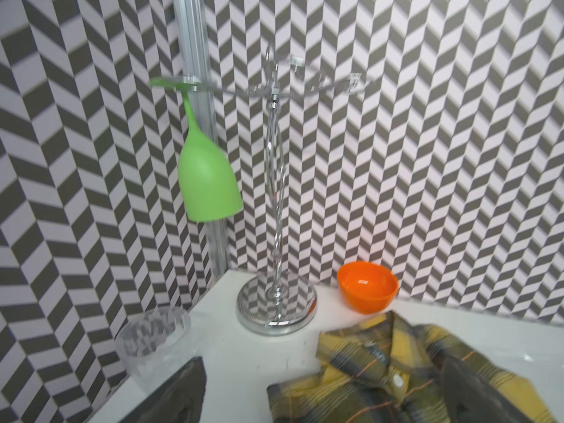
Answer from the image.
### how far between the surface at column 397, row 374 and the surface at column 104, row 358
0.416 meters

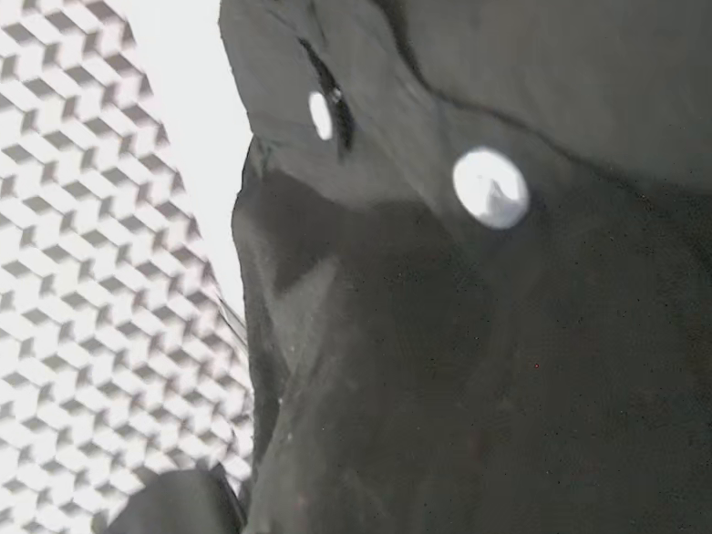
### how far between the surface at column 201, row 325 and the surface at column 202, row 329
0.005 meters

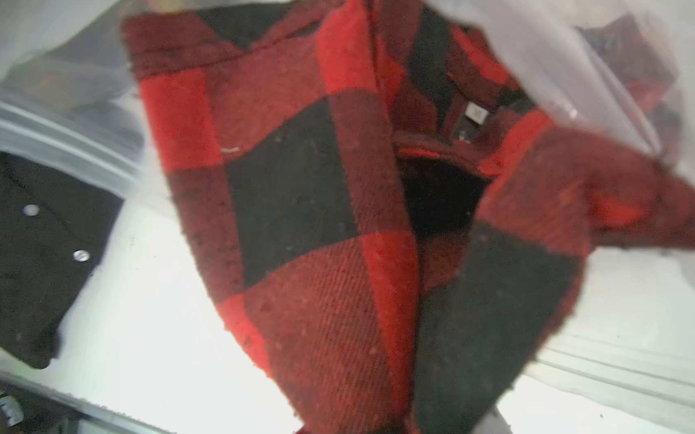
### how far between the surface at column 94, row 347 and the surface at column 680, row 278
0.542 meters

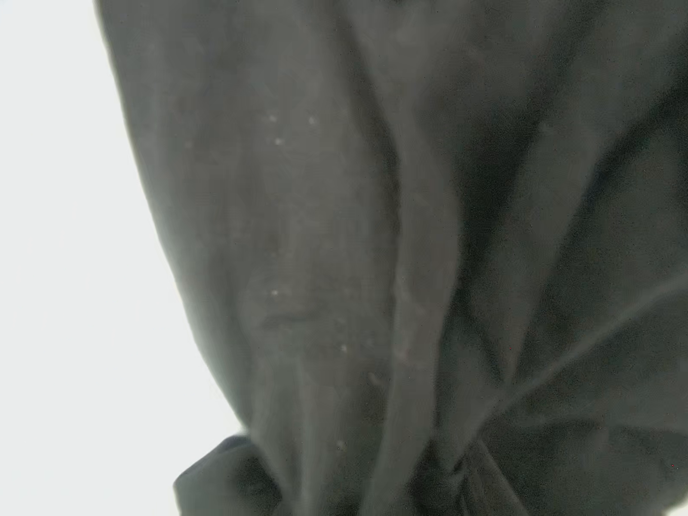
### how far between the surface at column 191, row 312 and the surface at column 41, row 328
0.044 meters

